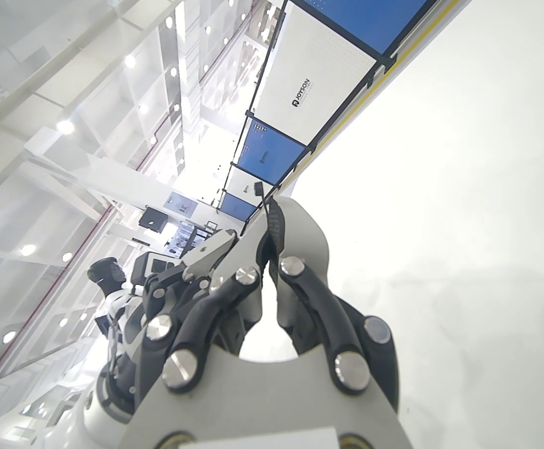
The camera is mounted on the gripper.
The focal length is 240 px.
Would you say the spot at pixel <115, 0> or the spot at pixel <482, 51> is farther from the camera?
Answer: The spot at pixel <115, 0>
i need the depth for the spot at pixel <61, 29>
Answer: Around 4.27 m
At what distance from the camera does the spot at pixel <54, 352> appear?
Answer: Around 6.61 m
